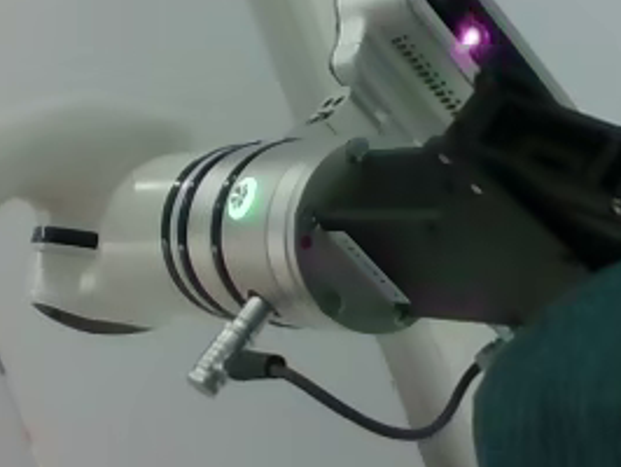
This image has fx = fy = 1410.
[request] Which is closest to the camera between the spot at (110, 1) and the spot at (292, 248)?
[reply] The spot at (292, 248) is in front.
[request] Find the distance between the spot at (356, 463) and the camera. No need to be exact.
[reply] Approximately 147 centimeters.
[request] Which is nearer to us in this shot, the spot at (129, 321) or the spot at (213, 419)?
[reply] That would be the spot at (129, 321).
[request] dist the spot at (292, 248) to the spot at (213, 419)? No need to be exact.
[reply] Approximately 111 centimeters.
[request] Which is farther from the spot the photo was taken from, the spot at (552, 430) or the spot at (87, 208)?
[reply] My answer is the spot at (87, 208).
